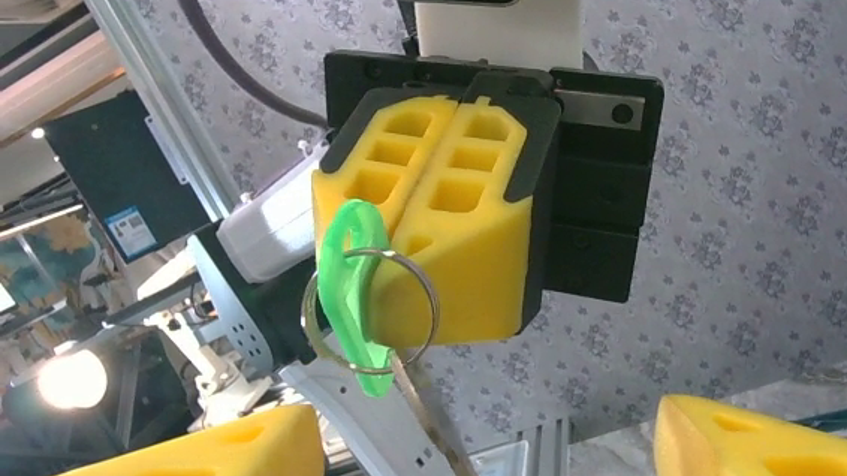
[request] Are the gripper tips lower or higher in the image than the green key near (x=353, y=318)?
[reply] Lower.
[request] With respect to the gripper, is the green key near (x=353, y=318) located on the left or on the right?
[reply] Left.
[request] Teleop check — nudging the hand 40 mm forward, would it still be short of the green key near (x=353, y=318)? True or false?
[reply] False.
